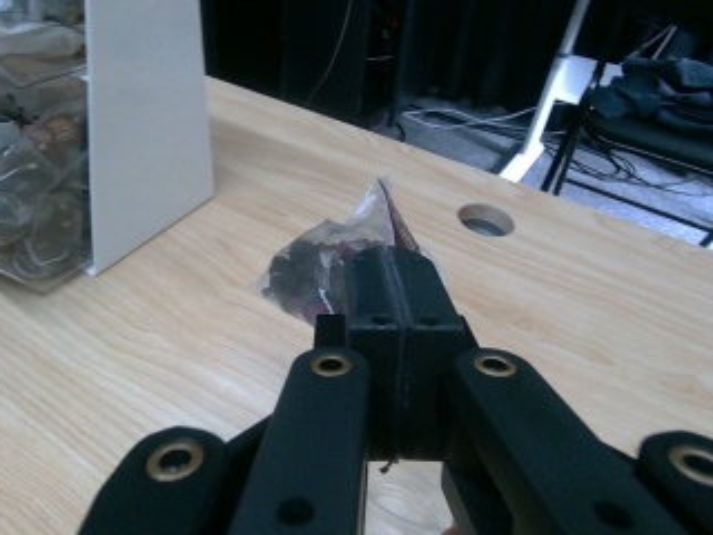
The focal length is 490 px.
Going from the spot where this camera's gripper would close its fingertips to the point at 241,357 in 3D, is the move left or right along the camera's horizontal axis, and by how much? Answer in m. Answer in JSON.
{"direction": "left", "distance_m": 0.073}

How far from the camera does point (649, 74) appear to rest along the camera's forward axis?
1113mm

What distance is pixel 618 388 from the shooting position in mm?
303

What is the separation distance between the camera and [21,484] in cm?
21.9

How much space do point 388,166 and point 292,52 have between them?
4.306 feet

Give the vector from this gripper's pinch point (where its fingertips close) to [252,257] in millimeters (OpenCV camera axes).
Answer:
(-81, -14, 247)

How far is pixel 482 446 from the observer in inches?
2.52

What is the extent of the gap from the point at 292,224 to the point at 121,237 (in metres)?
0.13

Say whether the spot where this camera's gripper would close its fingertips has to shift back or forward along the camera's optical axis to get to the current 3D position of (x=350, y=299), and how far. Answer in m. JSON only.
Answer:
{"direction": "back", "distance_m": 0.021}

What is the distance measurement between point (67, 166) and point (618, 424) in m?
0.36

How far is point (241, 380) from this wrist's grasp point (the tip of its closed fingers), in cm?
18.8

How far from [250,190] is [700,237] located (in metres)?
1.65

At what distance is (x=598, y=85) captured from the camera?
3.683ft

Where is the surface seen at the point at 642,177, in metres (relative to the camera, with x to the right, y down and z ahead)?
(1.056, -0.334, 1.825)

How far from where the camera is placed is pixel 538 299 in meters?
0.36

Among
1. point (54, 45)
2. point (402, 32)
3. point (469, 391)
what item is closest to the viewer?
point (469, 391)

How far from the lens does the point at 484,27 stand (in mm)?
1957

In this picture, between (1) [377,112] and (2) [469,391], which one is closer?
(2) [469,391]

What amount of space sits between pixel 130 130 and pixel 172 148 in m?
0.04

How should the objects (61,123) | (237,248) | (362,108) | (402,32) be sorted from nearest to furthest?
(61,123) → (237,248) → (402,32) → (362,108)

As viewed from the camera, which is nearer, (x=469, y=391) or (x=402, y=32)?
(x=469, y=391)

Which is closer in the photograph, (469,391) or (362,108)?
(469,391)

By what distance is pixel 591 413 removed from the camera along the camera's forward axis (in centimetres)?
28.7

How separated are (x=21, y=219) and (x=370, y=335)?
0.28 meters

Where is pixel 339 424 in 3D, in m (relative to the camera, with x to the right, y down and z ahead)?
(-0.002, 0.020, 0.060)

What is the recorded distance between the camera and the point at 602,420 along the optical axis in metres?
0.28

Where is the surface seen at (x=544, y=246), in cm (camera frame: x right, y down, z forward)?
(15.6, -1.8, 41.0)
